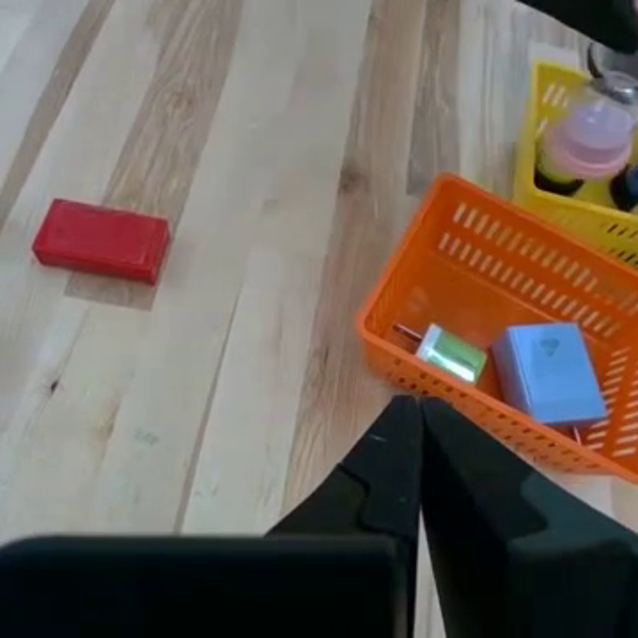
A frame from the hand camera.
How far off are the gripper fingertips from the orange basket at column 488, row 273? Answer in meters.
0.257
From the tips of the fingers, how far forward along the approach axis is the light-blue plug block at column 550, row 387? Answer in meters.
0.174
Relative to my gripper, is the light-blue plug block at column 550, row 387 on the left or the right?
right
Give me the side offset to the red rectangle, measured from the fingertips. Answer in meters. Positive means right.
-0.152
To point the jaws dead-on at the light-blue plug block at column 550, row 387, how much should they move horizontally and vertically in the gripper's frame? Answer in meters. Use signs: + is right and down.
0.086, 0.081
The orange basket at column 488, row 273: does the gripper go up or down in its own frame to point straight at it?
down
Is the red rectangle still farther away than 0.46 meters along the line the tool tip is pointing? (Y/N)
N.
